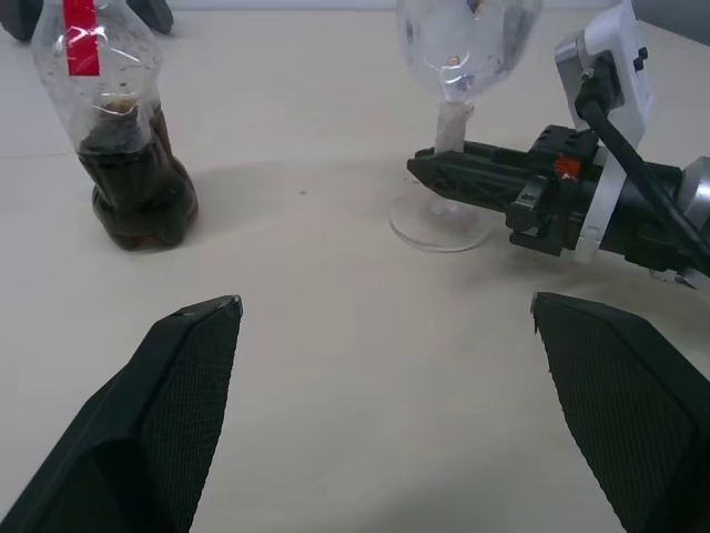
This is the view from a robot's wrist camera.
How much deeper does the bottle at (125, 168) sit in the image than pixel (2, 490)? 60 millimeters
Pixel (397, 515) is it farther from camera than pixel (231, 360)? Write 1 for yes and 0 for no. 1
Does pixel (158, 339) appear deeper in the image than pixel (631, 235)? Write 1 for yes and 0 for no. 0
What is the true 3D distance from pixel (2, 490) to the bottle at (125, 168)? 145 millimeters
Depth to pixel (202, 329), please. 79 millimeters
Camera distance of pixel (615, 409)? 73 millimeters
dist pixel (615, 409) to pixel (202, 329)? 73 millimeters
